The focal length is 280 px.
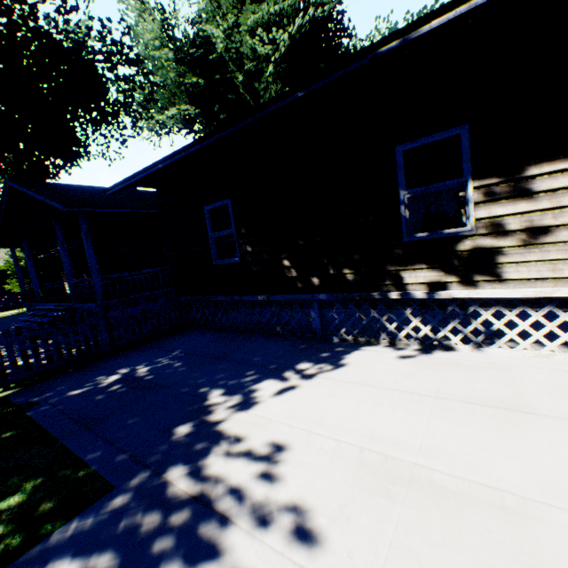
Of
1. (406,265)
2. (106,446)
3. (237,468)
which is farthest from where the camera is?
(406,265)

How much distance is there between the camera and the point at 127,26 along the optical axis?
1653 centimetres

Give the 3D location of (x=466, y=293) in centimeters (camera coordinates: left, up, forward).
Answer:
(-287, -15, 448)

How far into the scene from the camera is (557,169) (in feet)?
12.2

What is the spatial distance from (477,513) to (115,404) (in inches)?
195

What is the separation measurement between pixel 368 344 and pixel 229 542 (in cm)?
418

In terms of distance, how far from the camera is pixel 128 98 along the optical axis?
18.1 meters

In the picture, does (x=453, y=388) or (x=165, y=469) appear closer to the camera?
(x=165, y=469)

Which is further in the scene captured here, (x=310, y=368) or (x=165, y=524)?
(x=310, y=368)

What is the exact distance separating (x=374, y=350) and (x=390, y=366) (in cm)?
77

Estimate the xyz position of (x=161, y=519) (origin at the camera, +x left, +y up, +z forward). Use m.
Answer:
(1.06, -2.03, 2.45)

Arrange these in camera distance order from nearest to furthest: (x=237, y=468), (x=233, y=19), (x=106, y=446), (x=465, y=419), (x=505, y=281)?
(x=237, y=468) → (x=465, y=419) → (x=106, y=446) → (x=505, y=281) → (x=233, y=19)

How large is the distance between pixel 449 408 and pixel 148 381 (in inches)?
198

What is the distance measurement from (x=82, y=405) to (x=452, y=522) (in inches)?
214

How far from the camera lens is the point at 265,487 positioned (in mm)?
2621

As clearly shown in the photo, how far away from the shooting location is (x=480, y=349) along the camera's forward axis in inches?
183

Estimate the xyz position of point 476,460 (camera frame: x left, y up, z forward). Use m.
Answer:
(-1.75, -1.61, 2.59)

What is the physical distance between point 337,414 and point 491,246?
3363 mm

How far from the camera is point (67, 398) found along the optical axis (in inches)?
204

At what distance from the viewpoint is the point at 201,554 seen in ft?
6.93

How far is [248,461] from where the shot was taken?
9.75 ft

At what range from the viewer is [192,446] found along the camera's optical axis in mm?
3346

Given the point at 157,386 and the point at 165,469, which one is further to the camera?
the point at 157,386
